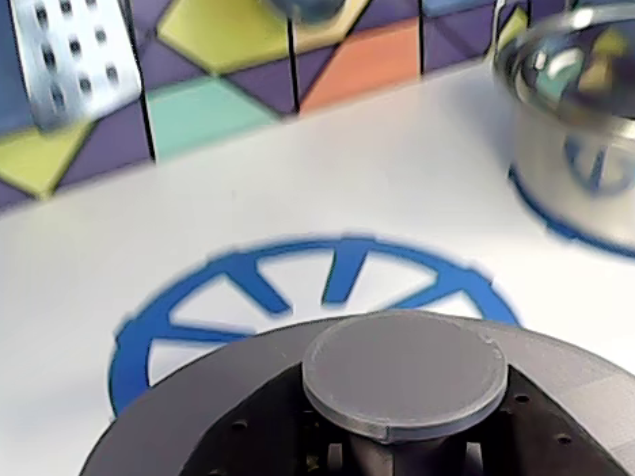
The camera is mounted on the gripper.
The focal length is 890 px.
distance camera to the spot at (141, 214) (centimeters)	32
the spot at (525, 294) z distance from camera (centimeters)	27
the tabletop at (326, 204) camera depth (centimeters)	33
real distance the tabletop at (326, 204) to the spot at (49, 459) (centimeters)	15
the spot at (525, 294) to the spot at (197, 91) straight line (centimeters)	16
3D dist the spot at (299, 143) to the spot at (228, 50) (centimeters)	5
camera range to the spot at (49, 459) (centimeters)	21
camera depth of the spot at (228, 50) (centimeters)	36
